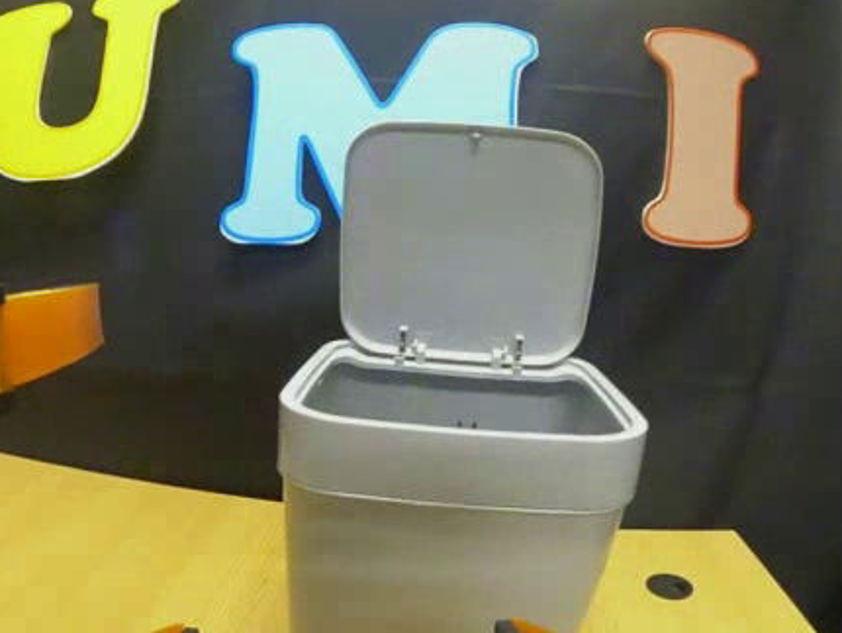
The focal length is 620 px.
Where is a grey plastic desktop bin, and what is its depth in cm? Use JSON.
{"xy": [457, 436], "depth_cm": 27.4}
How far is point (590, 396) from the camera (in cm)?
39.6
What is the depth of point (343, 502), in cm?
29.7
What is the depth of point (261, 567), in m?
0.59
